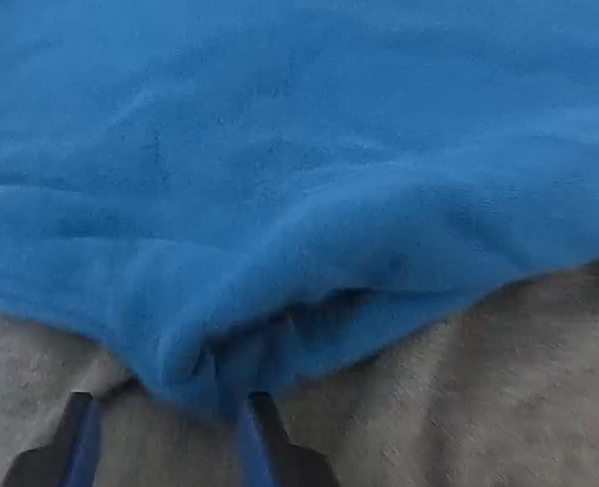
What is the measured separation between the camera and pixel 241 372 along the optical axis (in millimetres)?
120

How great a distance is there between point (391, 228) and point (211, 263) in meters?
0.044

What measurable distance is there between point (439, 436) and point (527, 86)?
96 millimetres

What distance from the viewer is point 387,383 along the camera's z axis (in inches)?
4.82

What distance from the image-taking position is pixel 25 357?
0.451 feet

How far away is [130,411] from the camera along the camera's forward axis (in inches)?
5.04

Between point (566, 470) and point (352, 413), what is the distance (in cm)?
5.9

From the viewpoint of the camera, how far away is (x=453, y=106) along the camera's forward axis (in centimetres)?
13.5

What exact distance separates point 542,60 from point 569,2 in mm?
31

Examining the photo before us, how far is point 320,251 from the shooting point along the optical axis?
11.7 cm

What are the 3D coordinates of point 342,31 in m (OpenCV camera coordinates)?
(0.015, -0.062, 0.146)

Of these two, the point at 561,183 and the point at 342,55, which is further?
the point at 342,55

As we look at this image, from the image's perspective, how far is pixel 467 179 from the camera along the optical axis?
4.53 inches

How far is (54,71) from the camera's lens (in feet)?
0.495

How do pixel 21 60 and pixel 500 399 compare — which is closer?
pixel 500 399

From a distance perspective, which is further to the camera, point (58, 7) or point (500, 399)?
point (58, 7)

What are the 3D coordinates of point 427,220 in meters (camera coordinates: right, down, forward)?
(0.029, -0.005, 0.115)

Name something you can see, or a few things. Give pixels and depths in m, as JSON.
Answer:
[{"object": "pants", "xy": [202, 361], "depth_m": 0.119}]
